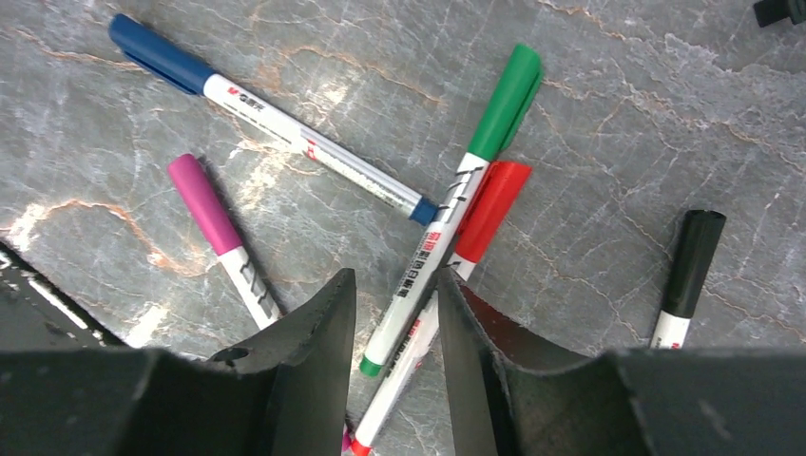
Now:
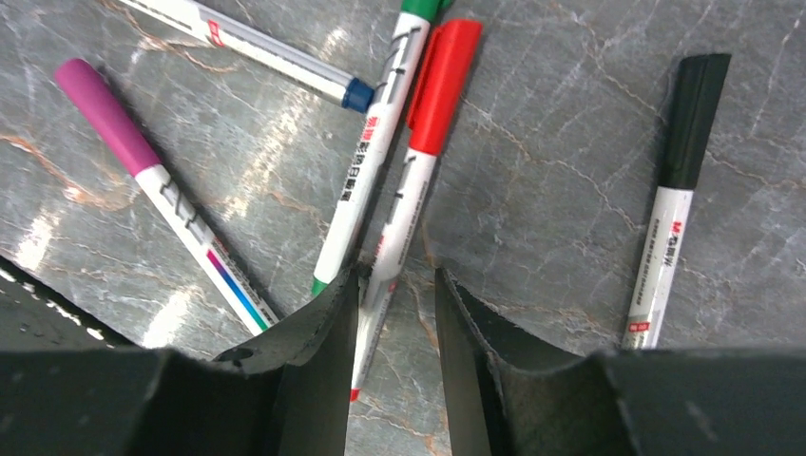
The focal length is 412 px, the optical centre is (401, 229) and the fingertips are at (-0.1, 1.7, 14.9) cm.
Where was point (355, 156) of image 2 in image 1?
[414, 260]
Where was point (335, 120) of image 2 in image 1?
[397, 225]
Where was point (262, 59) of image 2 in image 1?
[348, 175]
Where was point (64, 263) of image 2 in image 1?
[135, 317]
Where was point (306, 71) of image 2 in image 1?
[385, 190]
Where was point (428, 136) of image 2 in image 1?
[478, 252]
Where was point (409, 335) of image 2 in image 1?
[436, 412]
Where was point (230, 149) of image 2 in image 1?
[302, 238]
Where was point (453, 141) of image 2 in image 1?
[496, 253]
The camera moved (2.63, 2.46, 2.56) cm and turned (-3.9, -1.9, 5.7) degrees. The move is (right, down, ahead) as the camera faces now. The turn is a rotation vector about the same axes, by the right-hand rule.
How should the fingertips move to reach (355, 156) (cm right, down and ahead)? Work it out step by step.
Same point in image 1: (414, 260)
Lens distortion: small
Corrected for the turn = (414, 260) rotated by (3.9, 1.9, -5.7) degrees = (429, 230)
Parallax in x = 429 - 355 = 74 px
Pixels from centre = 429 - 401 = 28 px
Depth = (focal length * move right - pixels from centre * move ahead) / parallax = (412 * 2.63 - 28 * 2.56) / 74 = (1083.56 - 71.68) / 74 = 1011.88 / 74 = 13.7 cm
Right of the camera = (x - centre x) * depth / focal length = (355 - 401) * 13.7 / 412 = -1.5 cm
Down from the camera = (y - centre y) * depth / focal length = (156 - 229) * 13.7 / 412 = -2.4 cm
Offset = (right, down, depth) - fingertips = (-1.5, -2.4, 13.7) - (-0.1, 1.7, 14.9) = (-1.4, -4.1, -1.2) cm
Between the fingers? no
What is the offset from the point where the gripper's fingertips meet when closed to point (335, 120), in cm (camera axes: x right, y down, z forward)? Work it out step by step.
Same point in image 1: (397, 225)
Lens distortion: small
Corrected for the turn = (397, 225) rotated by (3.9, 1.9, -5.7) degrees = (409, 197)
Parallax in y = 197 - 120 = 77 px
Pixels from centre = 197 - 229 = -32 px
Depth = (focal length * move down - pixels from centre * move ahead) / parallax = (412 * 2.46 - (-32) * 2.56) / 77 = (1013.52 - (-81.92)) / 77 = 1095.44 / 77 = 14.2 cm
Right of the camera = (x - centre x) * depth / focal length = (335 - 401) * 14.2 / 412 = -2.3 cm
Down from the camera = (y - centre y) * depth / focal length = (120 - 229) * 14.2 / 412 = -3.8 cm
Offset = (right, down, depth) - fingertips = (-2.3, -3.8, 14.2) - (-0.1, 1.7, 14.9) = (-2.2, -5.5, -0.7) cm
Between the fingers? no
